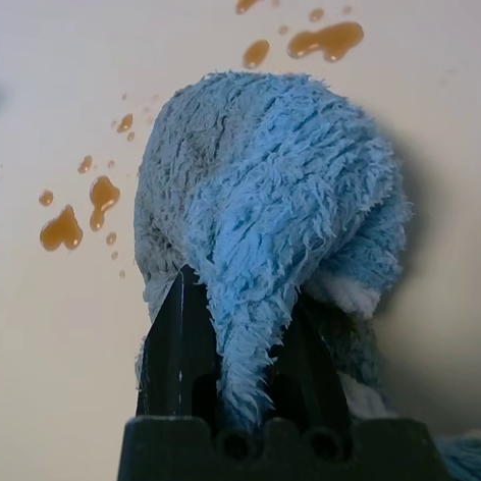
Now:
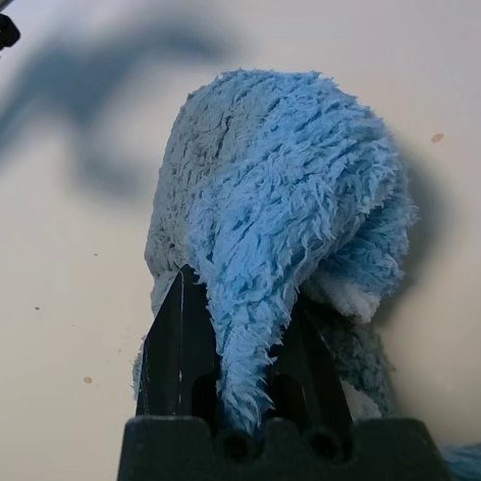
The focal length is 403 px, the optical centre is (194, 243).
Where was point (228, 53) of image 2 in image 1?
[23, 107]
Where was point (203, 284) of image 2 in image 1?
on the gripper
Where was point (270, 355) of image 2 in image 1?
on the gripper
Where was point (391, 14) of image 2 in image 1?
[97, 52]
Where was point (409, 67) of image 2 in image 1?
[108, 76]
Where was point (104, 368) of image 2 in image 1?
out of view
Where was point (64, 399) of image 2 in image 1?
out of view
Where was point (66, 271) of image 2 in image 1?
out of view
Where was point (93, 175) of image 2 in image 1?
out of view
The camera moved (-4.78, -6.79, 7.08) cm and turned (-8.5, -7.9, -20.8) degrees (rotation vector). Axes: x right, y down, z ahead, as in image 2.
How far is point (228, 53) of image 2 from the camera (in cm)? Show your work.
Same point in image 1: (23, 107)
Lens distortion: small
Corrected for the turn = (23, 107) rotated by (8.5, 7.9, 20.8) degrees = (145, -1)
Disparity in x = 145 - 228 = -83 px
Pixels from centre = 145 - 194 = -49 px
Depth = (focal length * move right - pixels from centre * move ahead) / disparity = (403 * (-4.78) - (-49) * 7.08) / (-83) = (-1926.34 - (-346.92)) / (-83) = -1579.42 / (-83) = 19.0 cm
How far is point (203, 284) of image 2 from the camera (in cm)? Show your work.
Same point in image 1: it moves with the camera, so can't triangulate
Depth ~ 9.3 cm
